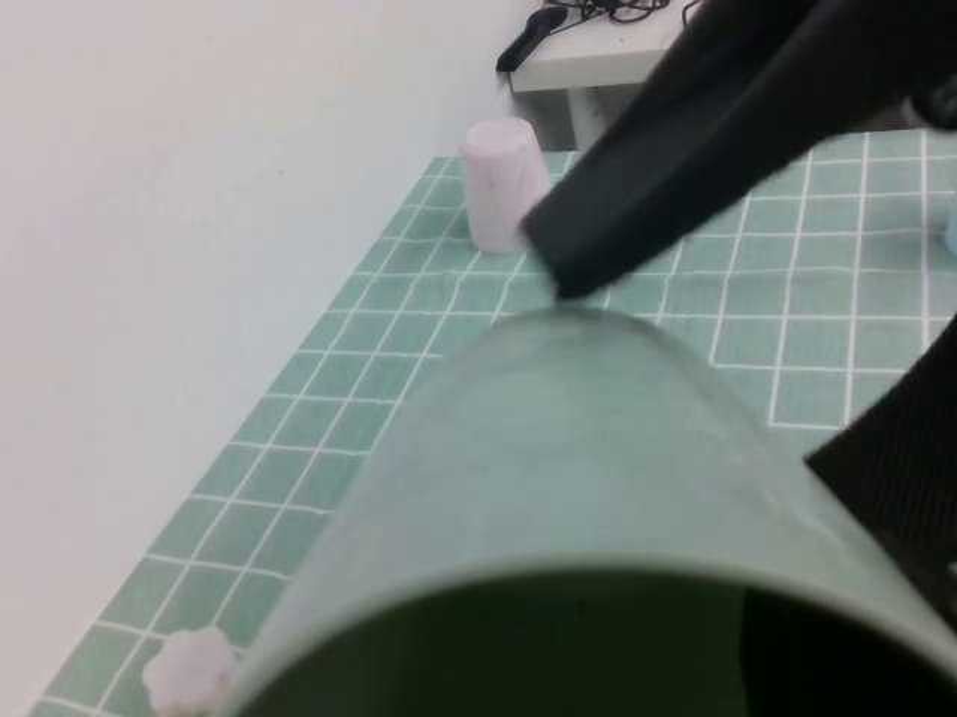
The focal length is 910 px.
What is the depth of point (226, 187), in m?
0.546
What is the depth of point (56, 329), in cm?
45.1
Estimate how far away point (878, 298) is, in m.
0.545
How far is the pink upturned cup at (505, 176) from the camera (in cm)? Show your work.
Real size ≈ 9.4 cm
Opposite edges: (500, 119), (513, 253)
Apparent size = √((513 - 500)² + (253 - 119)²) = 135 px
Depth = focal length × real size / apparent size = 910 × 9.4 / 135 = 63.4 cm
